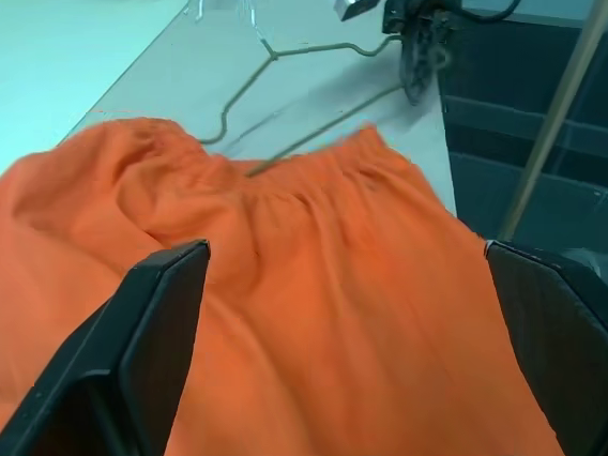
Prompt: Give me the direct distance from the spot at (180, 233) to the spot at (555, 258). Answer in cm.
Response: 25 cm

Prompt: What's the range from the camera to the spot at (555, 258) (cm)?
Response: 8 cm

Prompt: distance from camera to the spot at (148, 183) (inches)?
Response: 12 in

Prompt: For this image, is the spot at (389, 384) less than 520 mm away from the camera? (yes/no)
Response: yes

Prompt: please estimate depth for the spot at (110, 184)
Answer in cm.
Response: 30 cm

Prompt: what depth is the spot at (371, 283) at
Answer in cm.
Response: 26 cm

